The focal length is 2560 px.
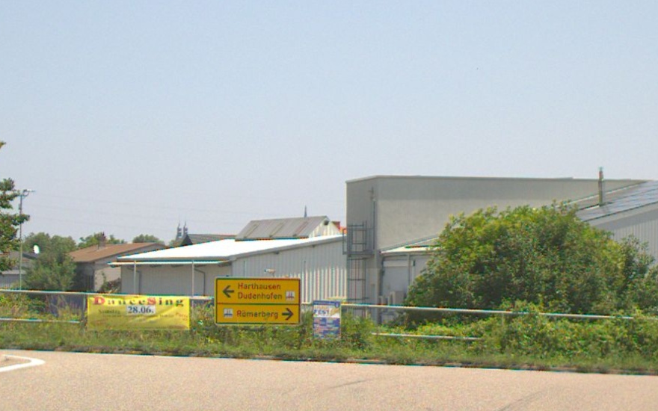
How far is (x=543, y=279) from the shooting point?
6565 centimetres

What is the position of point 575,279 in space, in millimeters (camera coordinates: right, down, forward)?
(6370, 1891, 66285)

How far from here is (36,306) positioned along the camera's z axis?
53.4 meters

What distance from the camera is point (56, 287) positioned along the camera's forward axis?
5306 centimetres

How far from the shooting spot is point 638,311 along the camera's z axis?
5563 cm

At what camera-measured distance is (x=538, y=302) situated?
181 ft

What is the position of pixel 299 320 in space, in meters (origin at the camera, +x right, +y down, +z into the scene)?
(-0.62, 2.40, 53.95)

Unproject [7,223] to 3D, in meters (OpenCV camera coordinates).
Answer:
(-7.02, 0.38, 55.79)

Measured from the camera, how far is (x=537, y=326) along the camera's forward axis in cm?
5476

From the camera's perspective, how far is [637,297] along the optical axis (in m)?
65.4

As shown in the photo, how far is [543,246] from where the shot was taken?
2605 inches

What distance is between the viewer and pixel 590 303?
215 feet
